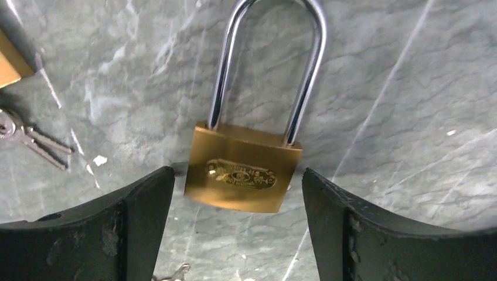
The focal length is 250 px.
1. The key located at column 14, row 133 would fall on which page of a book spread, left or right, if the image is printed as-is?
Left
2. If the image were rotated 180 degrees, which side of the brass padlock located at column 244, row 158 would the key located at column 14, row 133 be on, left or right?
Right
